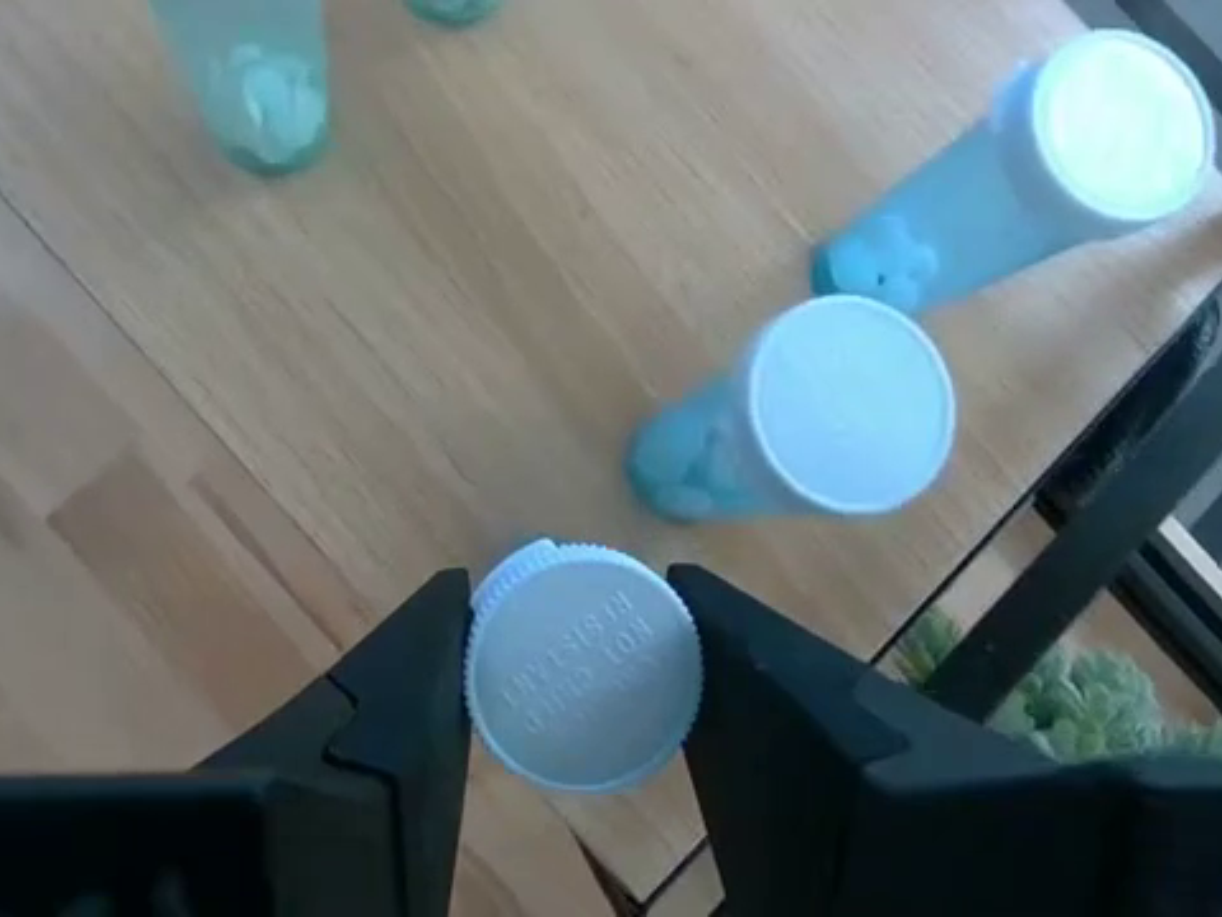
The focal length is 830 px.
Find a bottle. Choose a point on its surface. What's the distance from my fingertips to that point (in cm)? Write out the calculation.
Where the fingertips would meet: at (580, 599), depth: about 10.9 cm
Bottle: at (581, 668), depth: about 8.8 cm
Forward = object depth - fingertip depth = 8.8 - 10.9 = -2.1 cm
Right of the fingertips: about -0.2 cm
Down from the fingertips: about 0.4 cm
Total distance = sqrt(forward^2 + right^2 + down^2) = sqrt((-2.1)^2 + (-0.2)^2 + 0.4^2) = 2.1 cm
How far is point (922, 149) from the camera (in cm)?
17.2
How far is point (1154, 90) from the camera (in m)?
0.104
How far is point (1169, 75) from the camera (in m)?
0.105
